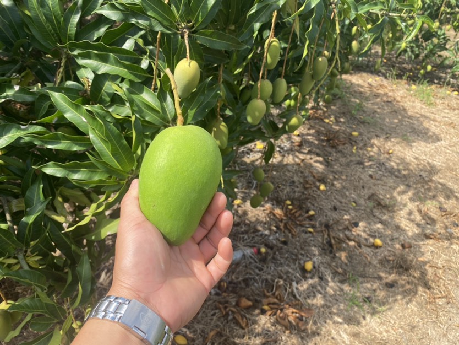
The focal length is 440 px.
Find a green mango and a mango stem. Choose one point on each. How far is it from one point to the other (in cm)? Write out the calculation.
Green mango: pixel (179, 180), depth ~ 42.8 cm
Mango stem: pixel (175, 97), depth ~ 45.2 cm
Gap across the image ~ 8.5 cm
Depth gap = 45.2 - 42.8 = 2.4 cm
Straight-line distance = sqrt(gap across the image**2 + depth gap**2) = sqrt(8.5**2 + 2.4**2) = 8.8 cm
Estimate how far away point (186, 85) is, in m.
0.481
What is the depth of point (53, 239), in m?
0.548
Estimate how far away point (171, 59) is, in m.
0.513
